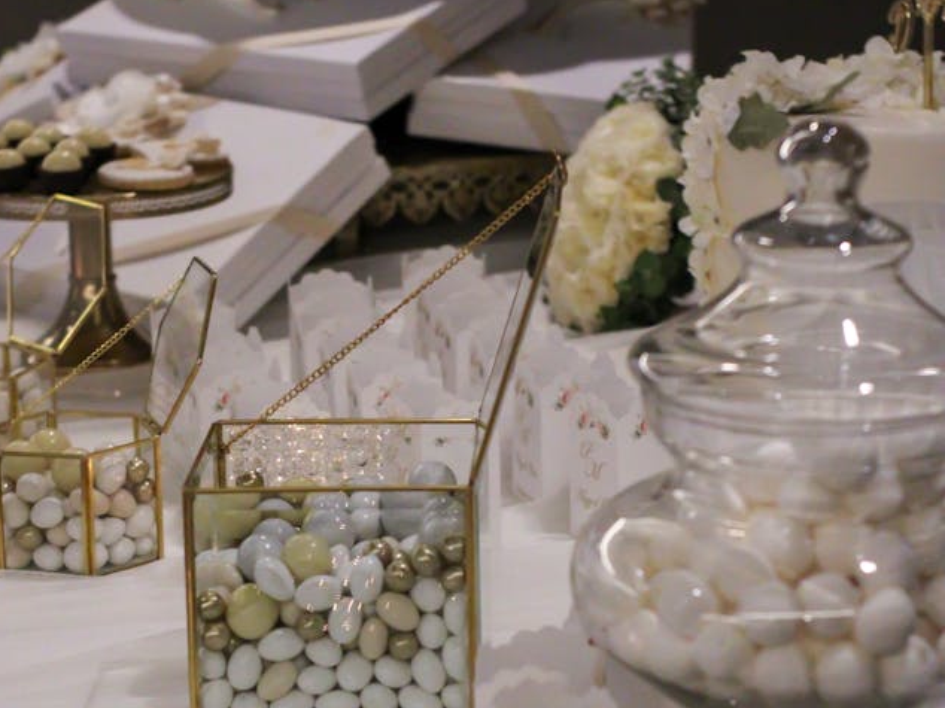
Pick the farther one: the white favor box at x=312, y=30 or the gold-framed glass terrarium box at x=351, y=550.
white favor box
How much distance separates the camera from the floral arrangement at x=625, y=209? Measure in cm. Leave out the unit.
220
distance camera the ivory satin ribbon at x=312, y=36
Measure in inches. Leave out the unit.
97
